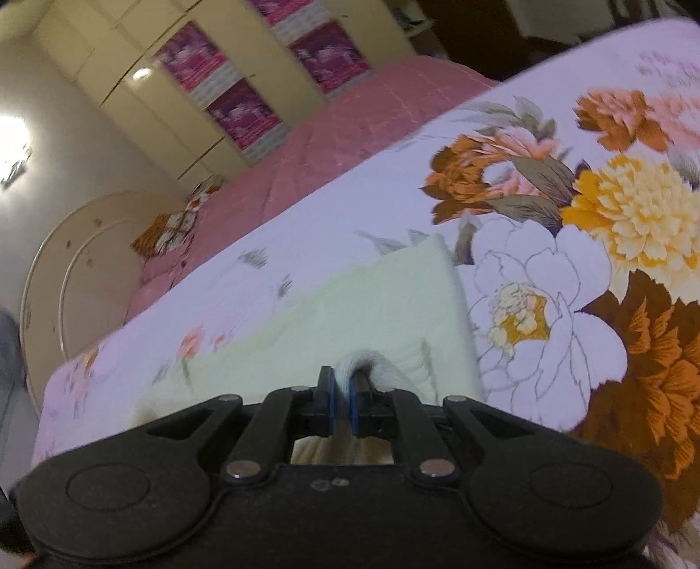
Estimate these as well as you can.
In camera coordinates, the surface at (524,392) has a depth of fourteen centimetres.
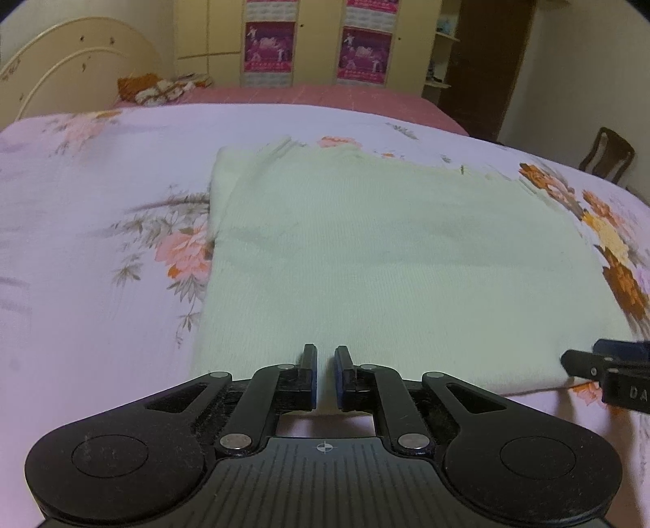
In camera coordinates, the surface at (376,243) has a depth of twenty-one centimetres.
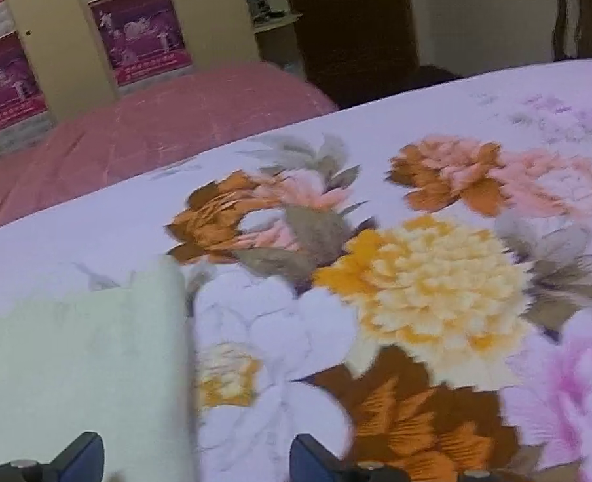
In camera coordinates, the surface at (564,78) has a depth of forty-seven centimetres.
